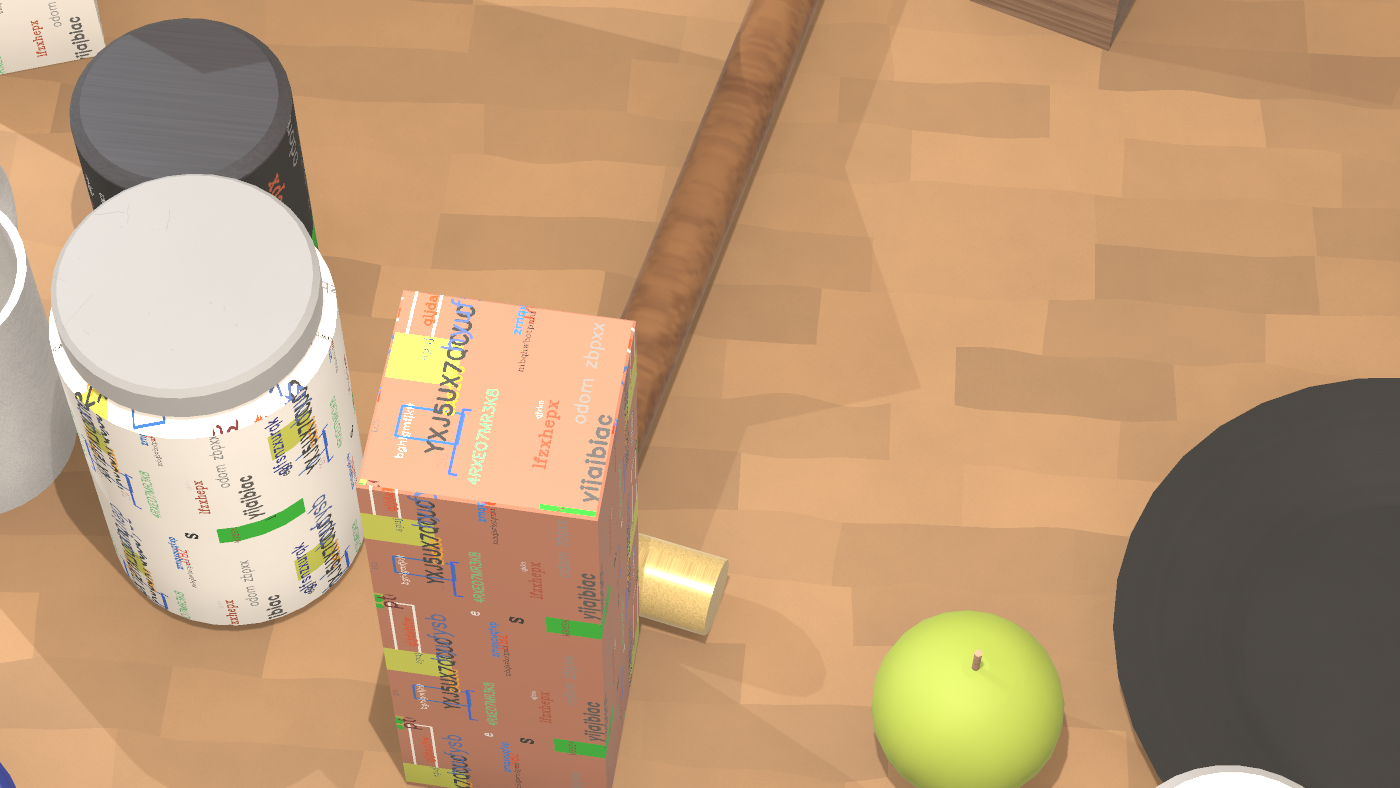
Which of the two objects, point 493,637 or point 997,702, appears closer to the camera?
point 493,637

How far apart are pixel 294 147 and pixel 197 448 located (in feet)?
0.471

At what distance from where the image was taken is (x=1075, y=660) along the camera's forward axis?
103.0cm

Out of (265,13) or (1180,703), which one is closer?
(1180,703)

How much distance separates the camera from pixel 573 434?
84.0 cm

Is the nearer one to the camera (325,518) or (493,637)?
(493,637)

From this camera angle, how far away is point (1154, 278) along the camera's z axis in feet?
3.645

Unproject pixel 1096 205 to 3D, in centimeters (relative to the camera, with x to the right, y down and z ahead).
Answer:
(14.7, -7.0, 112.7)

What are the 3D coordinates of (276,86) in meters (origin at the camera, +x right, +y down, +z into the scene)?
(-0.142, -0.103, 1.014)

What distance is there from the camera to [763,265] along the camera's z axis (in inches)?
43.76

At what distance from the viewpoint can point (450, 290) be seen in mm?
1104

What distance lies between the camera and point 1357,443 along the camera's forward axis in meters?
1.063

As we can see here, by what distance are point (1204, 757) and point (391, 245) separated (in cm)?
34.9

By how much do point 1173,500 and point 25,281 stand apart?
0.394m

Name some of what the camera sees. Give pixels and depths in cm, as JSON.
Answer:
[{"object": "box", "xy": [505, 540], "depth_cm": 84.5}]

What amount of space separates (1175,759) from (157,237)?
0.370 meters

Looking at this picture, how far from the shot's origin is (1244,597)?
1.038 meters

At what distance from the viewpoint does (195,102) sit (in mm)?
1010
